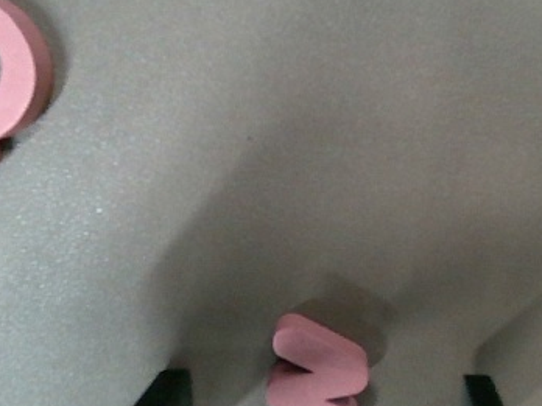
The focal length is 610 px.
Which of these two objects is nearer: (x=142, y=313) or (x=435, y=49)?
(x=435, y=49)

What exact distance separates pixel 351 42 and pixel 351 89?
1.0 cm

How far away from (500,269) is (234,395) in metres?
0.073

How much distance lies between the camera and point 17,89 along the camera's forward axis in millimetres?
135

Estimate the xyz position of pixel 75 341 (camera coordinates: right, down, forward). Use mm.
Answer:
(-46, 33, 154)

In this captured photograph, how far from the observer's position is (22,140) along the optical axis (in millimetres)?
144

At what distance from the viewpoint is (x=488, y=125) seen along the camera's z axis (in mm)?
132

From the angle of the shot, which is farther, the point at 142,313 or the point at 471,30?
the point at 142,313

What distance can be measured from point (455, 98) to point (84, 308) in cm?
10.0

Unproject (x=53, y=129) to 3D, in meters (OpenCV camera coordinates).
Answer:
(-0.048, -0.016, 0.142)

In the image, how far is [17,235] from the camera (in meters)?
0.149

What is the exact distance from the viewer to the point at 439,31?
128 millimetres

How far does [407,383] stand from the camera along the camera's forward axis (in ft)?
0.490

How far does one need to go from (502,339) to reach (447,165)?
0.154 feet

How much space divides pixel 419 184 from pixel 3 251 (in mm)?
98

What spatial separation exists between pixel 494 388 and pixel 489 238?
0.117 feet

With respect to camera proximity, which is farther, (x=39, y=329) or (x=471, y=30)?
(x=39, y=329)

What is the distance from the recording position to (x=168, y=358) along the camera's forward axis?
15.3 cm

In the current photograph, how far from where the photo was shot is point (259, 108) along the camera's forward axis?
13.6 cm

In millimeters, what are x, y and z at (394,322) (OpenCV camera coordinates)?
(30, 29, 146)

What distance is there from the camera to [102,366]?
15.5 centimetres
